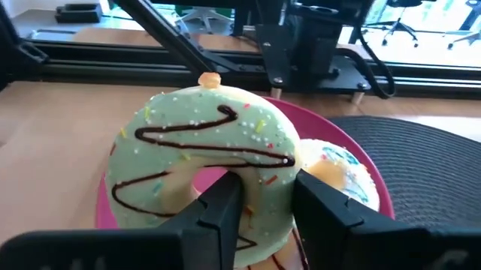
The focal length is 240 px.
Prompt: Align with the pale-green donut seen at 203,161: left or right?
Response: Confirmed: left.

